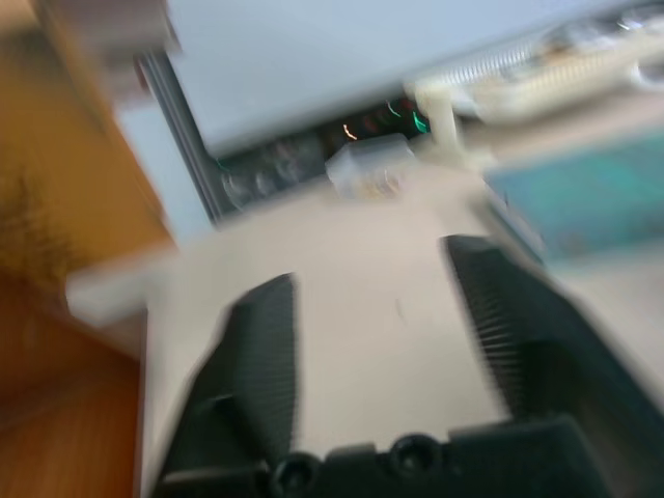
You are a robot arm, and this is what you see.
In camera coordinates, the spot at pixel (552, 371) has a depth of 0.07m.
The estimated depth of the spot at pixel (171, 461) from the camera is 0.07m.
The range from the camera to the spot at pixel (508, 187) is 0.38m.
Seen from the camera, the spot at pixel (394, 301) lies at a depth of 0.32m.
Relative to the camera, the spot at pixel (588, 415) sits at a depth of 0.07m.
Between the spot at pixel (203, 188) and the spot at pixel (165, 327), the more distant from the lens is the spot at pixel (203, 188).
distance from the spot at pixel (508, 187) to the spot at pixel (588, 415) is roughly 0.35m
